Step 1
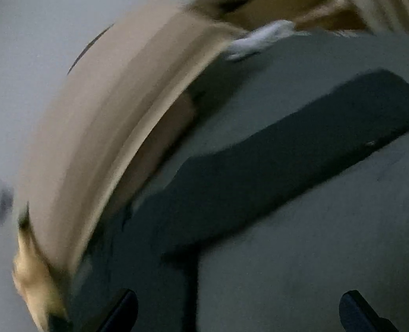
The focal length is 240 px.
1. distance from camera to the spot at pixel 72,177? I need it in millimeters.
646 mm
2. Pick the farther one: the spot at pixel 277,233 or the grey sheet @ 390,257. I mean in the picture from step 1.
the spot at pixel 277,233
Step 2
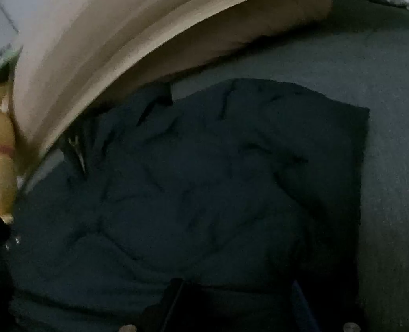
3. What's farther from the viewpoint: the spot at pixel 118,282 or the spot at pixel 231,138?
the spot at pixel 231,138
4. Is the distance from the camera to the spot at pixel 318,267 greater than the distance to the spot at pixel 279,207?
no
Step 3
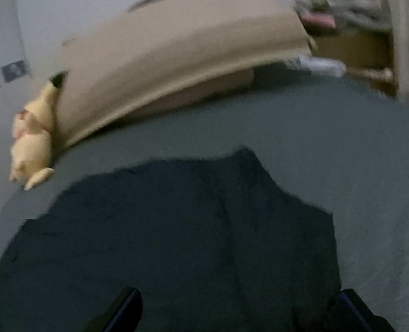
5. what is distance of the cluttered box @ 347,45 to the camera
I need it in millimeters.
1133 mm
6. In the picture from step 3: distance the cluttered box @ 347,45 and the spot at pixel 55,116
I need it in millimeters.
1535 mm
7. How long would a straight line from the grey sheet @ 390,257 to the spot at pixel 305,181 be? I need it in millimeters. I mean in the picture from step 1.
118 mm
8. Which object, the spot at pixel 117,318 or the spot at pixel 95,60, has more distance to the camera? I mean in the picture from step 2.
the spot at pixel 95,60
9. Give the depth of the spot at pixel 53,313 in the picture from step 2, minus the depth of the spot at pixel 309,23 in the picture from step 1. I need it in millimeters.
-673 mm
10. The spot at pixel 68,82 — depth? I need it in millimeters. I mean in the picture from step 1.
689 mm
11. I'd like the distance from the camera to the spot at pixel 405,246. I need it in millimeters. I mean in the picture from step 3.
180 mm
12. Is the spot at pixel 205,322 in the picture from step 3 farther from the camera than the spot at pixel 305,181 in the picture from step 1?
no
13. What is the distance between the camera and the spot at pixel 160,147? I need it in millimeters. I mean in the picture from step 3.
548 mm
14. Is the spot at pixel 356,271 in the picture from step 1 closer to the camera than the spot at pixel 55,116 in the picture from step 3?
yes
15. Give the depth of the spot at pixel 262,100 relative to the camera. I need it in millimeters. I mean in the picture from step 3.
701 mm
